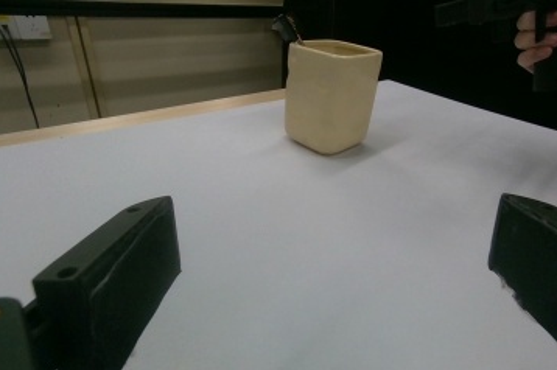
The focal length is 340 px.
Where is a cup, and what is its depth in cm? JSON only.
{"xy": [330, 95], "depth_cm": 34.1}
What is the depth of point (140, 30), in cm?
134.0
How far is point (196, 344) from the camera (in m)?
0.18
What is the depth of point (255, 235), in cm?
25.8
